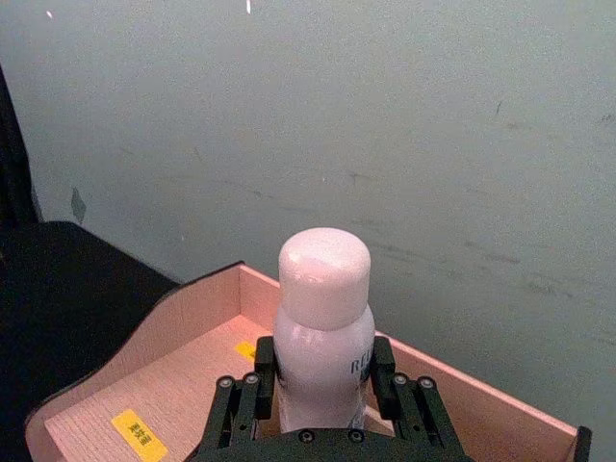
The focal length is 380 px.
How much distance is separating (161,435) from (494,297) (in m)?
0.260

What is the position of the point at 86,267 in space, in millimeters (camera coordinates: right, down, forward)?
(-356, 58, 609)

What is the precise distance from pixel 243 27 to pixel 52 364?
1.341 ft

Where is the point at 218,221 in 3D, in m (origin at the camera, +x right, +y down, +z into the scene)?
(-0.112, -0.012, 0.482)

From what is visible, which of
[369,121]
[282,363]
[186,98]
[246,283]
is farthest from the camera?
[186,98]

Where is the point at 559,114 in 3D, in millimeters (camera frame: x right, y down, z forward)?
(159, -74, 235)

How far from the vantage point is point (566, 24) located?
0.723 feet

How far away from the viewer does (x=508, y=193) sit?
267mm

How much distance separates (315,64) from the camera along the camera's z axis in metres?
0.330

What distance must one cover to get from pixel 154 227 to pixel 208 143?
0.670 ft

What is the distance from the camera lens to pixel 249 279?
34.6 cm

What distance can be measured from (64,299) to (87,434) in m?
0.345

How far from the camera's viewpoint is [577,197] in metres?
0.242

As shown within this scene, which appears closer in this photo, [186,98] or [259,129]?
[259,129]

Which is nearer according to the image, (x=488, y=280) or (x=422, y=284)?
(x=488, y=280)

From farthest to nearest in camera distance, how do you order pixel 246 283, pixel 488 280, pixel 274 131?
pixel 274 131, pixel 246 283, pixel 488 280

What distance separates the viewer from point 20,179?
0.833 meters

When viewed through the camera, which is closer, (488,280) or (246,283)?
(488,280)

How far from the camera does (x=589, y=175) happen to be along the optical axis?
23.6cm

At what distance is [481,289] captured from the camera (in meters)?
0.300

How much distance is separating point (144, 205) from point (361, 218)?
380 millimetres

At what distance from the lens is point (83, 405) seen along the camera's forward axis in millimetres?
263

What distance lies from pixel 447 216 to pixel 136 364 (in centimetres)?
27.0
